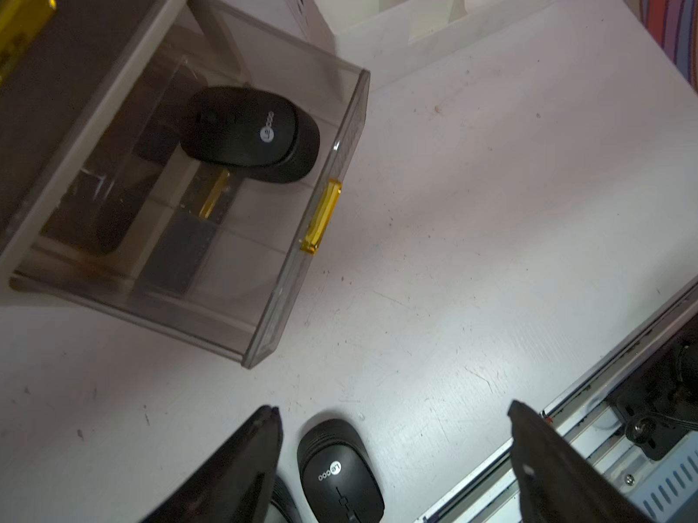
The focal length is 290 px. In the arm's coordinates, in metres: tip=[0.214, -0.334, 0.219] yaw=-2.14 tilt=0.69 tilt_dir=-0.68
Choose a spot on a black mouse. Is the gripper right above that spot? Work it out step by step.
Black mouse: pixel (339, 482)
Where the gripper would land: (372, 356)
Error right in the image: about -0.029 m
Error up in the image: about -0.097 m
Image right, in the arm's axes = (cos(yaw), sin(yaw)) = (cos(-2.14), sin(-2.14)) = (-0.539, -0.842)
Image up, in the arm's axes = (-sin(yaw), cos(yaw)) = (0.842, -0.539)
Move = error right * image right + error up * image up = -0.029 * (-0.539, -0.842) + (-0.097) * (0.842, -0.539) = (-0.066, 0.077) m
Target = tip + move = (0.214, -0.334) + (-0.066, 0.077) = (0.148, -0.257) m
Length of the move = sqrt((-0.066)^2 + 0.077^2) = 0.101 m
Lined up (within 0.02 m)? 0.101 >= 0.02, so no
